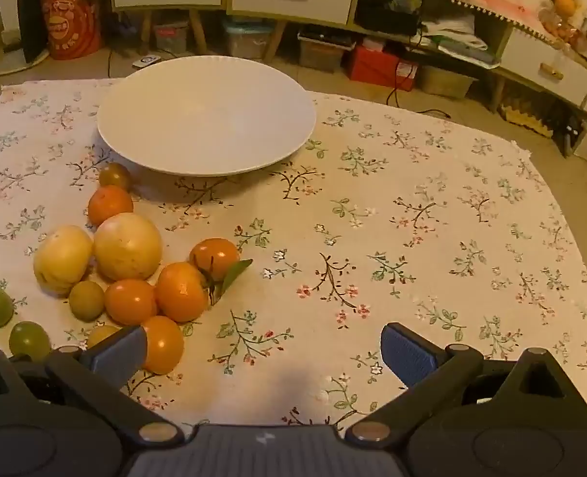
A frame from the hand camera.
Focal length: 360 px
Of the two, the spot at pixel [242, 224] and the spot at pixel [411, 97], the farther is the spot at pixel [411, 97].
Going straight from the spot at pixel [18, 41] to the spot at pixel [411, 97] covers 171 cm.
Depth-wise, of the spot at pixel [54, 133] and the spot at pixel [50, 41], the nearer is the spot at pixel [54, 133].
